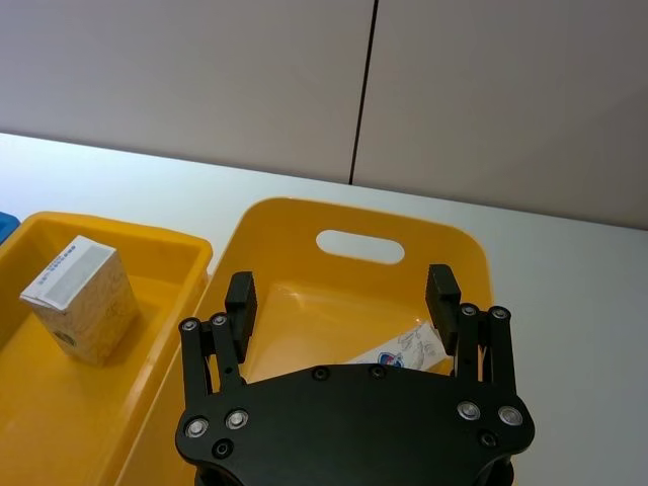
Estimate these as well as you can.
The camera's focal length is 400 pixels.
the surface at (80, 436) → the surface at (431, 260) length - 0.323m
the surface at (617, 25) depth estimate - 0.338m
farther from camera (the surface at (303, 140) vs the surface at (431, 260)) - the surface at (303, 140)
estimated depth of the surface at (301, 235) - 0.371m
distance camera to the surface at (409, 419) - 0.104m
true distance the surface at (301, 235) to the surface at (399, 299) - 0.122m
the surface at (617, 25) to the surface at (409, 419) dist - 0.400m
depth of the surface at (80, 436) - 0.307m
